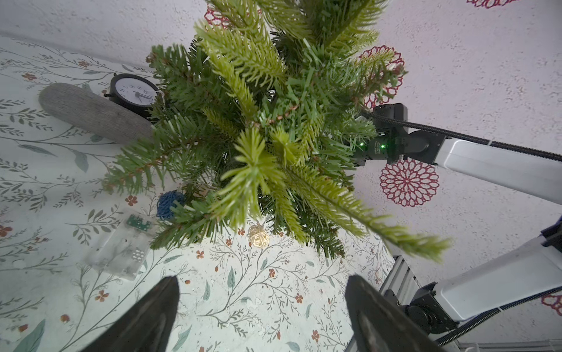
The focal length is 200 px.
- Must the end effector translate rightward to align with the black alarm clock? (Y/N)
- N
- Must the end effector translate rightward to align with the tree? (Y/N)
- N
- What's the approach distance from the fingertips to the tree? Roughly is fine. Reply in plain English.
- 6 cm forward.
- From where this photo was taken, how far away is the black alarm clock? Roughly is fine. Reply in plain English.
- Depth: 38 cm.
